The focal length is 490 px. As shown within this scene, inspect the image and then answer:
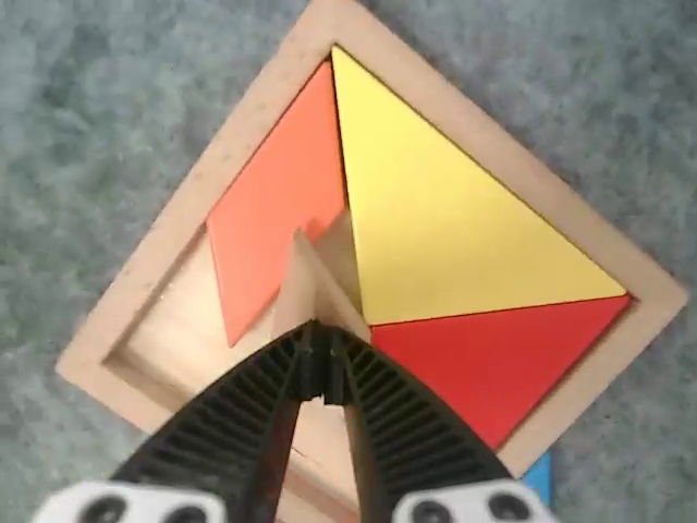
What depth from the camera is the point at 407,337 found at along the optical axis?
0.134 m

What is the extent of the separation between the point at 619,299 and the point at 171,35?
138 mm

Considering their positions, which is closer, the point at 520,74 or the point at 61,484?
the point at 520,74

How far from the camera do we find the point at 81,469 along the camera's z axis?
0.499ft

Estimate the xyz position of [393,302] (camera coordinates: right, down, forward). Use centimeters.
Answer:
(0.9, 1.1, 13.2)

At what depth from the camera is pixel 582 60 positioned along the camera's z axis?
132mm

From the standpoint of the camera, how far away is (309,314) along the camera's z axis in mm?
132

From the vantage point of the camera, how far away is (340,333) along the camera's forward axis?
123 millimetres

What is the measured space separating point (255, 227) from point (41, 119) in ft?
0.217

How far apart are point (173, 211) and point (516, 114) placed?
96 mm

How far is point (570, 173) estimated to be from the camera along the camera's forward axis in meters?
0.137

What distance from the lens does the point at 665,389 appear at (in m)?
0.149

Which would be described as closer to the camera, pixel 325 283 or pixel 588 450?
pixel 325 283

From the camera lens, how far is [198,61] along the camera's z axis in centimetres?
13.1

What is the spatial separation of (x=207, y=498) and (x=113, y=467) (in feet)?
0.327

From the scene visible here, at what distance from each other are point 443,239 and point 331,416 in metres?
0.063

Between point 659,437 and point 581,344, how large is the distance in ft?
0.160

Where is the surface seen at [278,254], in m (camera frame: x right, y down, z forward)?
(-0.021, -0.002, 0.131)

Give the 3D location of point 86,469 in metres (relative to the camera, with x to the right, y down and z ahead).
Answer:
(-0.084, 0.064, 0.152)

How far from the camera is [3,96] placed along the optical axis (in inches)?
5.22
